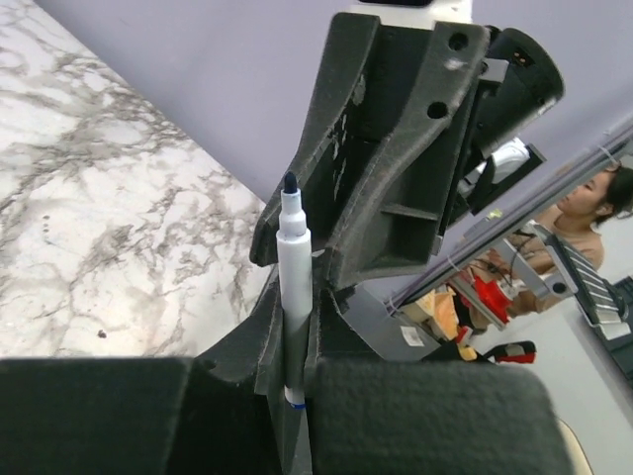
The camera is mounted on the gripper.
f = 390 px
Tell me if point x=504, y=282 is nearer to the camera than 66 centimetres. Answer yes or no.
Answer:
no
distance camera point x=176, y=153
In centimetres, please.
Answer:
~69.7 centimetres
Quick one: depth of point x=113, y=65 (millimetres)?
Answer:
~733 millimetres
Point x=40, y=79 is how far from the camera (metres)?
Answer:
~0.571 metres
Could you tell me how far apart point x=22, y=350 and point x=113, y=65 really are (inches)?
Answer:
~23.5 inches
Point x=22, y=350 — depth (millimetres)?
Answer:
~345 millimetres
